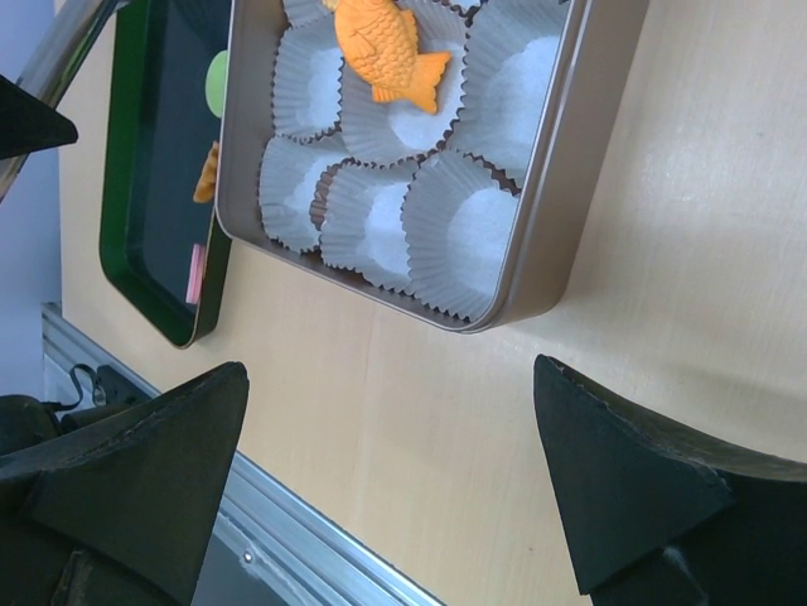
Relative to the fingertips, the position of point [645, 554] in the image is lower.
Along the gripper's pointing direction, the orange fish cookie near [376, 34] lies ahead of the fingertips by 152 millimeters.
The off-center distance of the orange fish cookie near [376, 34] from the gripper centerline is 7 millimeters to the left.
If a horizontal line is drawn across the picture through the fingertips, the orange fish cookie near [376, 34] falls above it.
